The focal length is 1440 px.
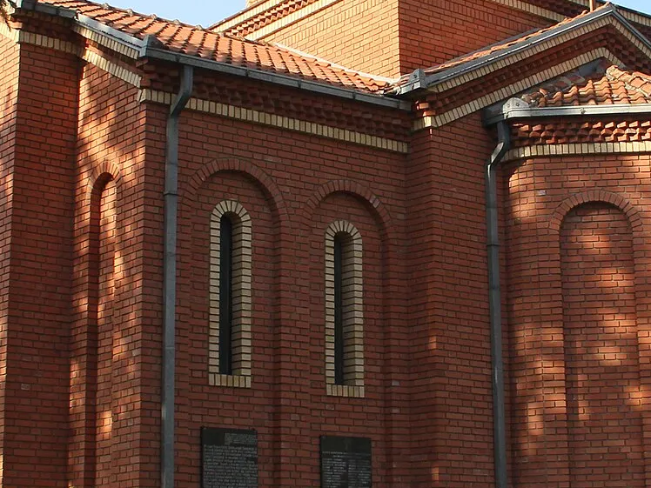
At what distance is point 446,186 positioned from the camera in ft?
53.3

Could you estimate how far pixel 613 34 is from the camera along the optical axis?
1799cm

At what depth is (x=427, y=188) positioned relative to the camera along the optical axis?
16244 mm

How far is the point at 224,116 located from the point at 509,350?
4137 millimetres

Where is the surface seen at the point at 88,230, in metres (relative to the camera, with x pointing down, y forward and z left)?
(-0.16, 15.37, 2.51)

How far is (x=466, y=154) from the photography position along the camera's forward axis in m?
16.5

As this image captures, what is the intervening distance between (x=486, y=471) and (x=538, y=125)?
3.89m

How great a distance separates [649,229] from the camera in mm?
15773

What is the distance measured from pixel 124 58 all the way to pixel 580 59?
19.5 ft

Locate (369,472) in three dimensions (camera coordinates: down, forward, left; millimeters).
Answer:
(2440, 15652, -478)

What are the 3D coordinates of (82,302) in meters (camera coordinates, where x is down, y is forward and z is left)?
(0.60, 15.11, 2.52)

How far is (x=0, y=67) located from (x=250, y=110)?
2.91 metres

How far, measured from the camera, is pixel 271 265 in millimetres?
15473

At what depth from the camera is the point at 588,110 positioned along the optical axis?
15.9 meters

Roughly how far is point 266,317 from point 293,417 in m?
1.08

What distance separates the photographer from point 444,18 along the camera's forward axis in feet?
58.9

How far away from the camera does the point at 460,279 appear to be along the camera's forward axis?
16.1 metres

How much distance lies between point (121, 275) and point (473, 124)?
458 centimetres
